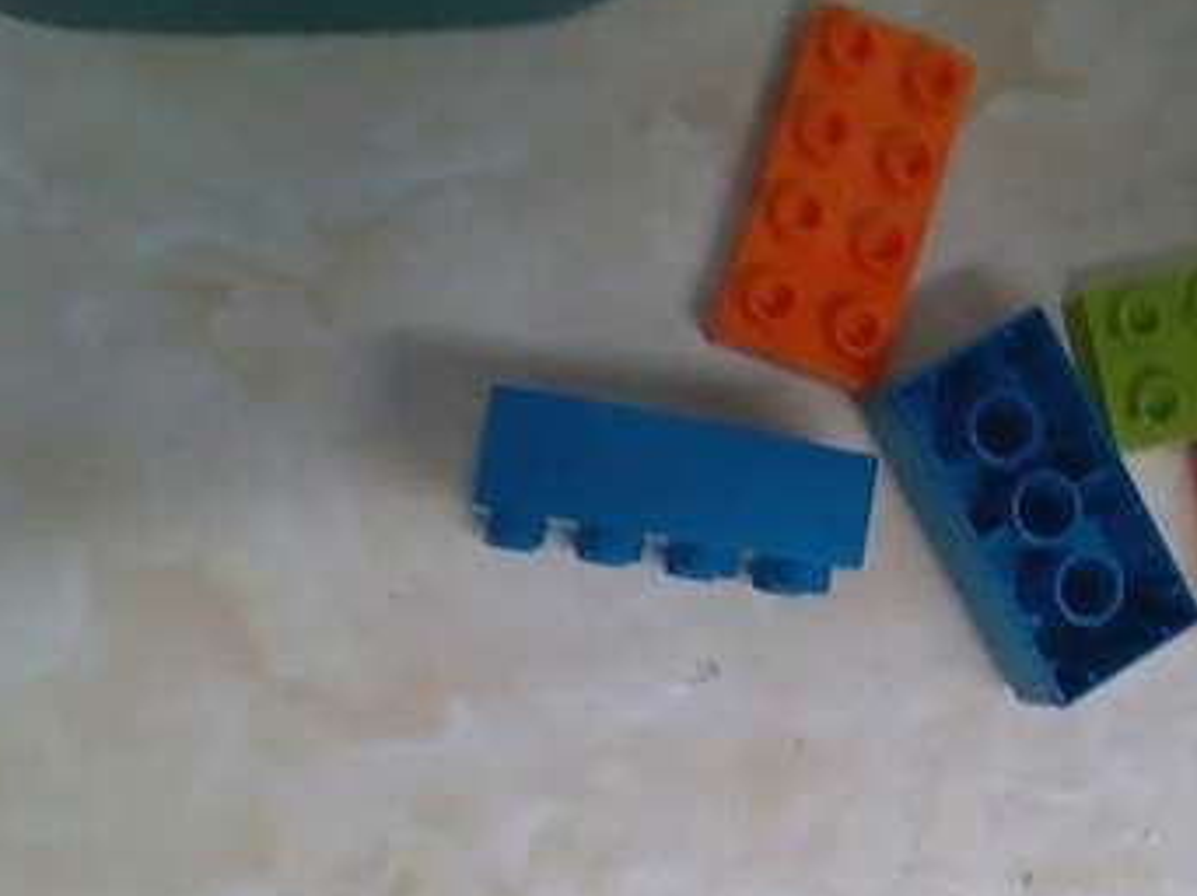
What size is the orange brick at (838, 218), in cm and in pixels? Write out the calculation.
Physical size ≈ 6.5 cm
Endpoints: (792, 364), (900, 28)
Size in the image = √((900 - 792)² + (364 - 28)²) = 353 px
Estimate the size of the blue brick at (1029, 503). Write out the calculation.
Physical size ≈ 6.3 cm
Endpoints: (950, 357), (1121, 671)
Size in the image = √((1121 - 950)² + (671 - 357)²) = 358 px
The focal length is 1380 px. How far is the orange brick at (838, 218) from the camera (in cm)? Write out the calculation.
Distance from the camera = focal length · physical size / size in the image = 1380 · 6.5 / 353 = 25.4 cm
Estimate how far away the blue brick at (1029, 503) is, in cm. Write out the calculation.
Distance from the camera = focal length · physical size / size in the image = 1380 · 6.3 / 358 = 24.3 cm
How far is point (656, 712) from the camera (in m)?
0.251
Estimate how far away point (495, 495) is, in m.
0.214
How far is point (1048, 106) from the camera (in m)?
0.263
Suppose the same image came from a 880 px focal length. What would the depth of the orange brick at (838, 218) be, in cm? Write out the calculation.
Distance from the camera = focal length · physical size / size in the image = 880 · 6.5 / 353 = 16.2 cm
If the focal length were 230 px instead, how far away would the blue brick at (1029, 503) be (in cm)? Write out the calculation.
Distance from the camera = focal length · physical size / size in the image = 230 · 6.3 / 358 = 4.0 cm
